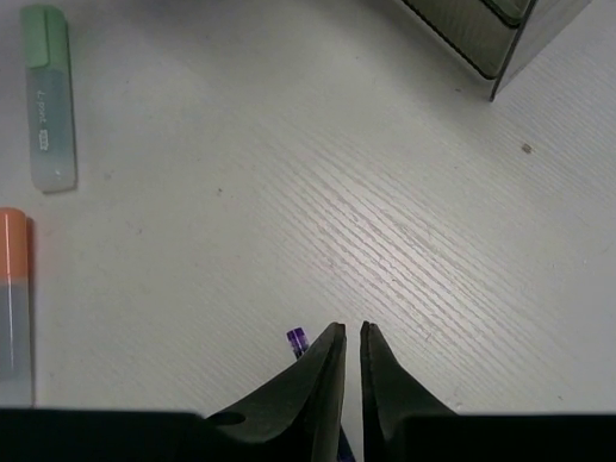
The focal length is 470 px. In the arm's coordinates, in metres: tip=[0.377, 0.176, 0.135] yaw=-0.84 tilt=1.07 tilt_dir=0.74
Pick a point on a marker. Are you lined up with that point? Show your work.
Marker: at (43, 23)
Going straight down, the gripper lands at: (365, 349)
Offset right in the image ≈ -0.198 m
Offset up in the image ≈ 0.195 m
Image right, in the arm's axes = (cos(yaw), sin(yaw)) = (cos(-0.84), sin(-0.84)) = (0.667, -0.745)
Image up, in the arm's axes = (-sin(yaw), cos(yaw)) = (0.745, 0.667)
Move = offset right × image right + offset up × image up = -0.198 × (0.667, -0.745) + 0.195 × (0.745, 0.667) = (0.013, 0.278) m
Target = tip + move = (0.377, 0.176) + (0.013, 0.278) = (0.390, 0.454) m
Length of the move = √(0.013² + 0.278²) = 0.278 m
Lined up (within 0.02 m)? 0.278 ≥ 0.02, so no
